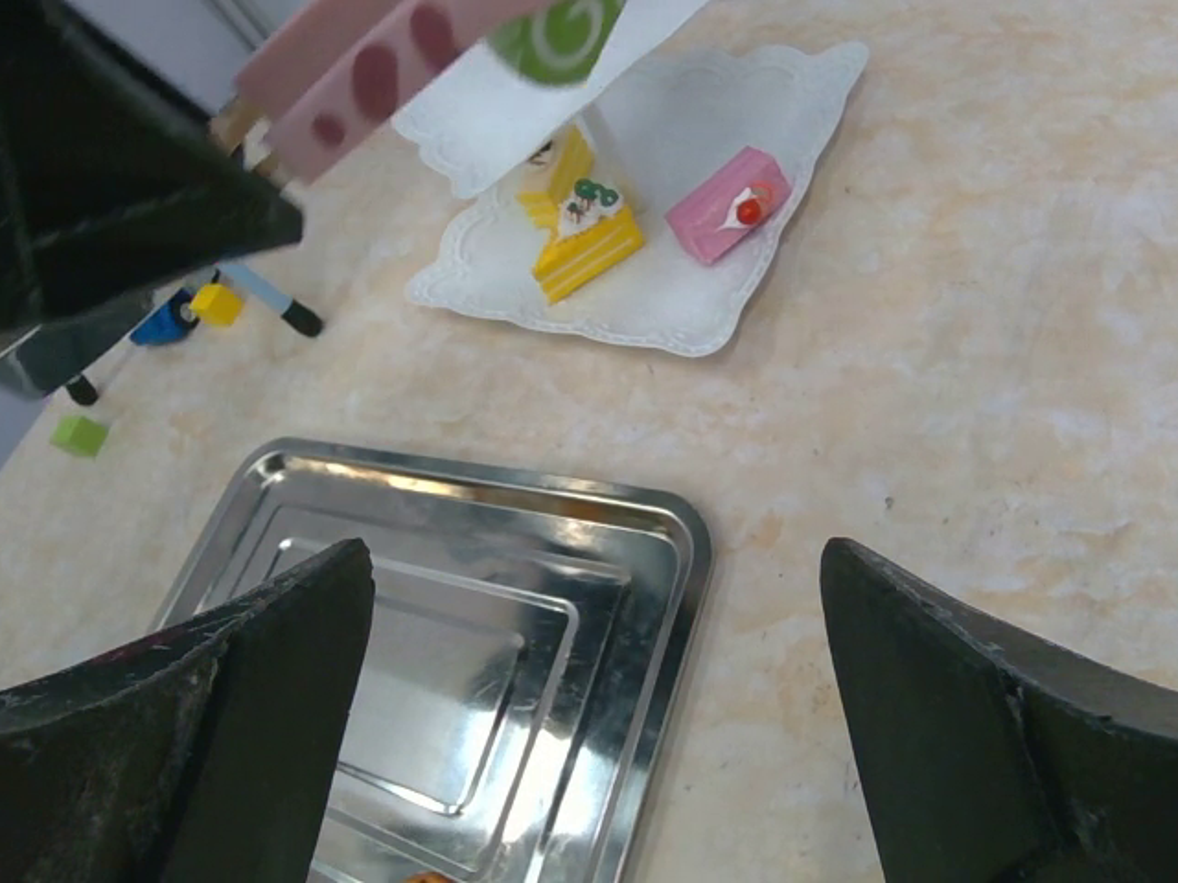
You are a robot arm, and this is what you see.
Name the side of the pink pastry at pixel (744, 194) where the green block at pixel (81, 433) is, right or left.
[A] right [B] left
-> [B]
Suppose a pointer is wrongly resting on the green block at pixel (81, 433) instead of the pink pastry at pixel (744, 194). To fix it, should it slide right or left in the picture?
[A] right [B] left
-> [A]
